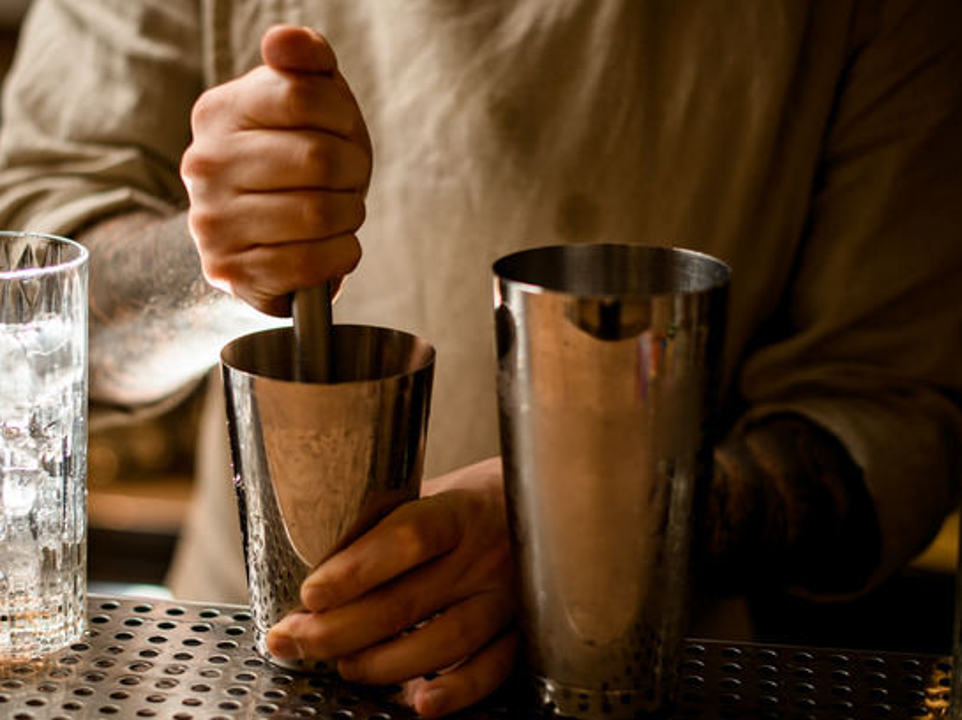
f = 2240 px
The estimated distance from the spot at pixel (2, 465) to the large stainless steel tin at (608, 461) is 236 mm.
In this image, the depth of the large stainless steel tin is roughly 799 mm.
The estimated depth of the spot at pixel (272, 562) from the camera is 866 mm.
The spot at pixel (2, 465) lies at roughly 864 mm from the camera.
